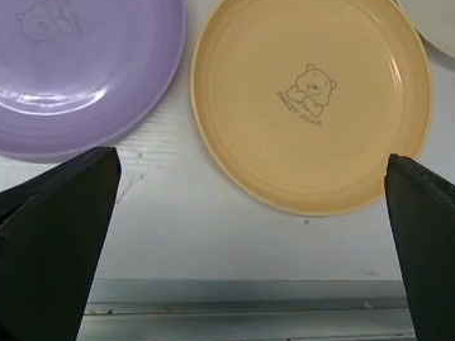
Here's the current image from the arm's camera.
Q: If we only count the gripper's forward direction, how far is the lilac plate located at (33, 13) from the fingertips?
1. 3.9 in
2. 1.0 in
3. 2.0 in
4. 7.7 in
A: 4.
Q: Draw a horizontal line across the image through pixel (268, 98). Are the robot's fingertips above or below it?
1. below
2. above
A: 1.
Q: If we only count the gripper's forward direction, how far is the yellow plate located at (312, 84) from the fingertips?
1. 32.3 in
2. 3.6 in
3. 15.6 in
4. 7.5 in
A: 4.
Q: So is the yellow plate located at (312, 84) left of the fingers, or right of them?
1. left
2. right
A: 2.
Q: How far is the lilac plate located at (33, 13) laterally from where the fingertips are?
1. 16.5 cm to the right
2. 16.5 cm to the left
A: 2.
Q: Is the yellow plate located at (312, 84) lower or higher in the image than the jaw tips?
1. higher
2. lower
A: 1.
